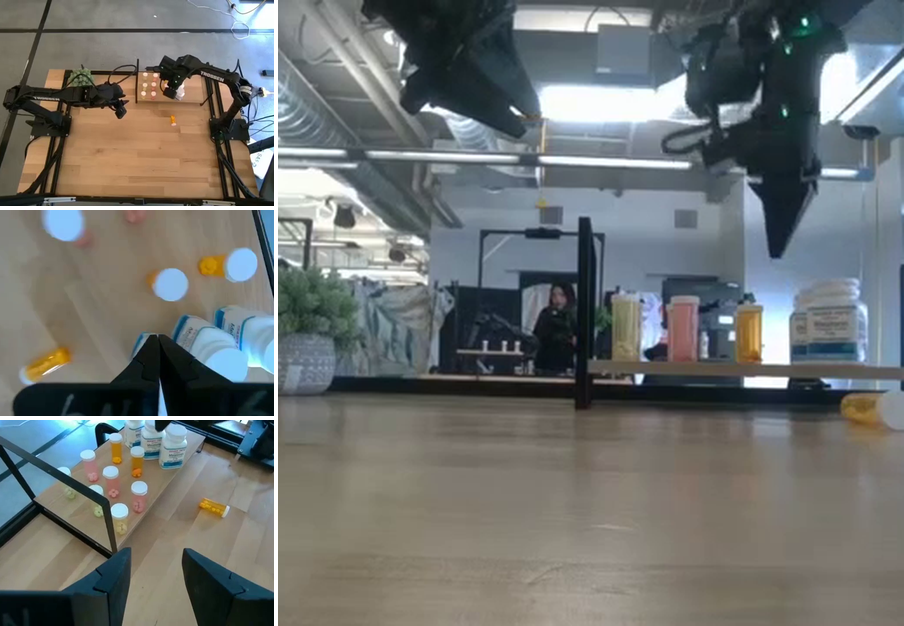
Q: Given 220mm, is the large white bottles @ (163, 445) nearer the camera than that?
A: No.
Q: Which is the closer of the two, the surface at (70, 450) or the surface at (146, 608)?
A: surface at (146, 608)
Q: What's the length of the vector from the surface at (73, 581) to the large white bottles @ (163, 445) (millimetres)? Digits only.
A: 320
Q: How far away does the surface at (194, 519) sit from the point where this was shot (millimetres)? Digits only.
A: 414
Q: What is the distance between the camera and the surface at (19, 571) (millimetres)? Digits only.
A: 333
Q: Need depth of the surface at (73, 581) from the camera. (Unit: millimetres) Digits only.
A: 327
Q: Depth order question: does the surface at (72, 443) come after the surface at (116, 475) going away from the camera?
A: Yes.
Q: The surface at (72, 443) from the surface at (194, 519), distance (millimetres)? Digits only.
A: 1845
